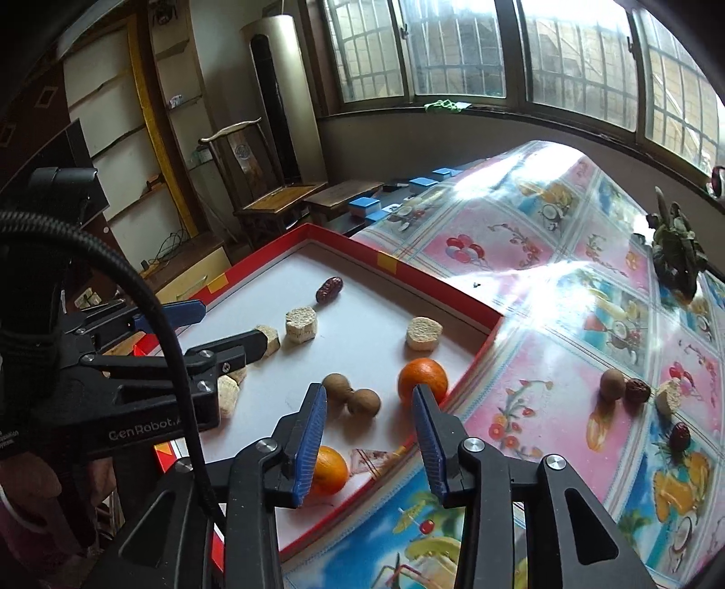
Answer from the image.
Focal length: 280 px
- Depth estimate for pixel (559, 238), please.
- 11.4 inches
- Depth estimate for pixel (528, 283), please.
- 10.3 inches
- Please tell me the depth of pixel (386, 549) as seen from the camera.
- 4.9 inches
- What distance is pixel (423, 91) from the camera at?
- 47.1 inches
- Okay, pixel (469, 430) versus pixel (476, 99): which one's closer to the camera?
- pixel (469, 430)
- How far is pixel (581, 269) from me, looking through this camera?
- 10.3 inches
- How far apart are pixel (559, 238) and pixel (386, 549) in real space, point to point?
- 15.0 inches
